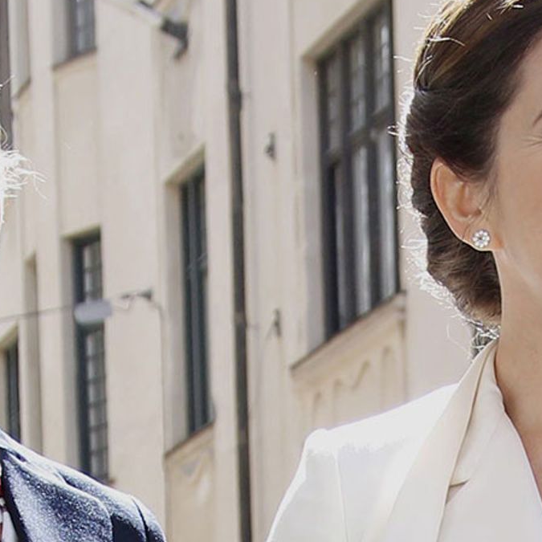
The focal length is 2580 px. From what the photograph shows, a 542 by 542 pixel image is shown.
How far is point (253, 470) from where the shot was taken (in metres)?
15.7

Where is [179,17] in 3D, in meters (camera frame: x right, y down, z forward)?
(-0.61, -1.70, 17.31)

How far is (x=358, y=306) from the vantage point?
46.7 feet

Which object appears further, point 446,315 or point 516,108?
point 446,315

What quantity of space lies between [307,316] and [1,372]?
791 centimetres

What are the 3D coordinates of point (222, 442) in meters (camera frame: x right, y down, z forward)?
(-0.30, 1.07, 16.09)

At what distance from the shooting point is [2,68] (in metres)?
21.5

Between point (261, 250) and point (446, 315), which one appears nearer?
point (446, 315)

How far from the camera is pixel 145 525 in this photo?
13.5 ft

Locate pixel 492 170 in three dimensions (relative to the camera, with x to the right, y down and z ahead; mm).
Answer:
(368, -167, 4309)

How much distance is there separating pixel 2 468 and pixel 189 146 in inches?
517

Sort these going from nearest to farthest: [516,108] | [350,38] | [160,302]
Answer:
[516,108], [350,38], [160,302]

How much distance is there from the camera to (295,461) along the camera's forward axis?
1509 centimetres

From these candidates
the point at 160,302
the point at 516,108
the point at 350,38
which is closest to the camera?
the point at 516,108

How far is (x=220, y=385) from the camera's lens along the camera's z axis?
53.1 ft

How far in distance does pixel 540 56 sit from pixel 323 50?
10.7 meters

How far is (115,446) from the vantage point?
18.5 meters

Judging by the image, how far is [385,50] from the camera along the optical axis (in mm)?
13797

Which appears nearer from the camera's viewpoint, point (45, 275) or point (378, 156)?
point (378, 156)

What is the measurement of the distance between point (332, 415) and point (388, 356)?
1053 millimetres

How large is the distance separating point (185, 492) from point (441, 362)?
16.0ft

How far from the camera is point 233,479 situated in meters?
15.9

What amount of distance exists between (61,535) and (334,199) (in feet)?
35.8
